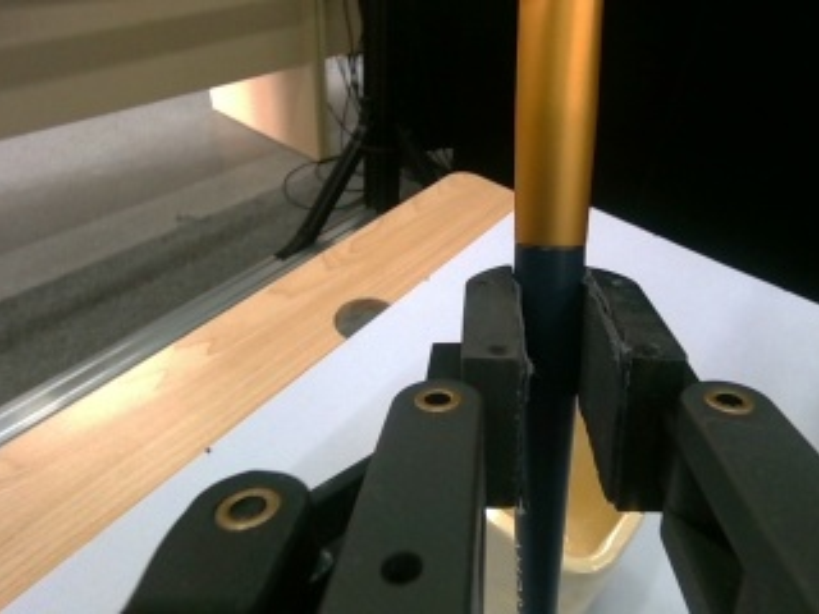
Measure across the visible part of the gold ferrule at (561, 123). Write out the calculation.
True size ≈ 1.3 cm
Opposite edges: (518, 122), (595, 124)
Size in the image = √((595 − 518)² + (124 − 122)²) = 77 px
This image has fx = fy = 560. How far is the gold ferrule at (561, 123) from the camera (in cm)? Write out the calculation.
Depth = focal length × true size ÷ size in the image = 560 × 1.3 ÷ 77 = 9.5 cm
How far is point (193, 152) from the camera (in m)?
1.781
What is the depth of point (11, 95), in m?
1.106
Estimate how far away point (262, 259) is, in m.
1.441
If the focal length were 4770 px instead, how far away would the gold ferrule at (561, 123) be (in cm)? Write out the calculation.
Depth = focal length × true size ÷ size in the image = 4770 × 1.3 ÷ 77 = 80.5 cm
